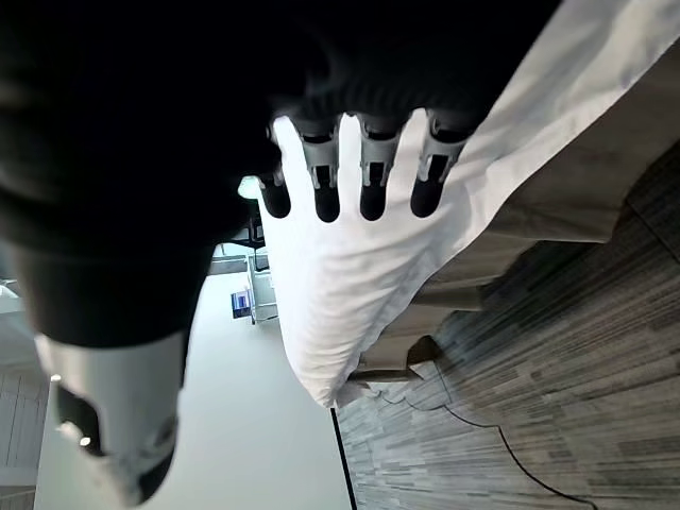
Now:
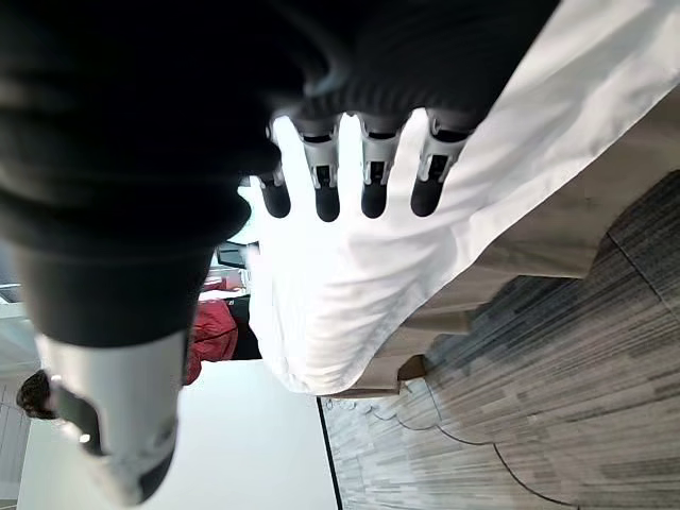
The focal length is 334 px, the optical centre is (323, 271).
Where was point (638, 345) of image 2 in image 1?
[659, 318]
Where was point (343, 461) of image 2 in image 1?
[353, 446]
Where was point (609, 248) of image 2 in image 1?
[628, 216]
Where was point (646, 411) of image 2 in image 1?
[667, 386]
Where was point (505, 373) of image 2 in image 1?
[518, 352]
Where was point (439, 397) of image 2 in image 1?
[449, 380]
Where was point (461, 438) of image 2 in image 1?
[471, 420]
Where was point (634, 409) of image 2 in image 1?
[655, 384]
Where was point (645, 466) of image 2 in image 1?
[666, 443]
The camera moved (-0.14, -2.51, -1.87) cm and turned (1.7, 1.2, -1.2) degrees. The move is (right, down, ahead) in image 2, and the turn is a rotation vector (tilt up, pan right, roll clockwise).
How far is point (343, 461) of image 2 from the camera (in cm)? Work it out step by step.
Match in image 1: (353, 446)
Lens distortion: small
Without the rotation = (353, 446) rotated by (-1.7, -1.2, 1.2) degrees = (343, 459)
Parallax in y = 459 - 461 = -2 px, too small to triangulate
Depth ~ 227.4 cm
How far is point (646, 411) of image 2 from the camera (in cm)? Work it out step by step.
Match in image 1: (667, 386)
Lens distortion: small
Without the rotation = (667, 386) rotated by (-1.7, -1.2, 1.2) degrees = (654, 402)
Parallax in y = 402 - 411 = -9 px, too small to triangulate
Depth ~ 61.6 cm
